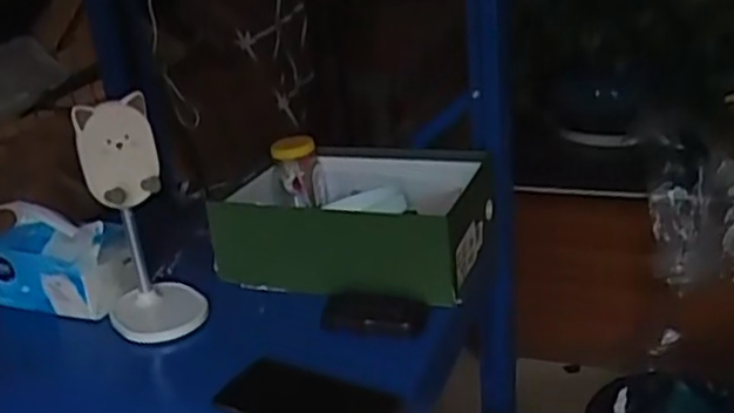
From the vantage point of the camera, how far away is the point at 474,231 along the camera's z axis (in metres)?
0.86

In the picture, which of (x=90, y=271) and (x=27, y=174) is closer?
(x=90, y=271)

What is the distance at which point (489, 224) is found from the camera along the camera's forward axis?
969 mm

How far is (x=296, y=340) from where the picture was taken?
816mm

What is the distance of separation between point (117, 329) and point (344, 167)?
35.6cm

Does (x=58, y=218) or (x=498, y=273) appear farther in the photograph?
(x=498, y=273)

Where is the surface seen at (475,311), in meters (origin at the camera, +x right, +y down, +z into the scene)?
(0.154, 0.149, 1.104)

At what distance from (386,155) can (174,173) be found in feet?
1.71

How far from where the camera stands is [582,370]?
176.7 cm

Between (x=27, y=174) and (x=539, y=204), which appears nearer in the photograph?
(x=27, y=174)

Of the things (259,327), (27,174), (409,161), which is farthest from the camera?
(27,174)

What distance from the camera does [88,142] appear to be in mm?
803

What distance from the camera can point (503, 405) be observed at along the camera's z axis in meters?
1.31

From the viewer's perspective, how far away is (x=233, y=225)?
917mm

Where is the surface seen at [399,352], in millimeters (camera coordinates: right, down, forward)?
(34, 152, 810)

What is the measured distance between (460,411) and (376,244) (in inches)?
18.20

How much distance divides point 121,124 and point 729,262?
1.00 m

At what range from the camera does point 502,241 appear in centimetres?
103.0

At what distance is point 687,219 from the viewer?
1.44 meters

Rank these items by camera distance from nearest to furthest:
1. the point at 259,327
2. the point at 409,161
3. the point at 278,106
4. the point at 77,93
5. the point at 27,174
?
the point at 259,327
the point at 409,161
the point at 27,174
the point at 77,93
the point at 278,106

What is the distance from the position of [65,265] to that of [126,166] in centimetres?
14.6

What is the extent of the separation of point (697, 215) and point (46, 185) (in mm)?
1128

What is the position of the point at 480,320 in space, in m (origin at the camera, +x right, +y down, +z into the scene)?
(0.165, 0.167, 1.135)
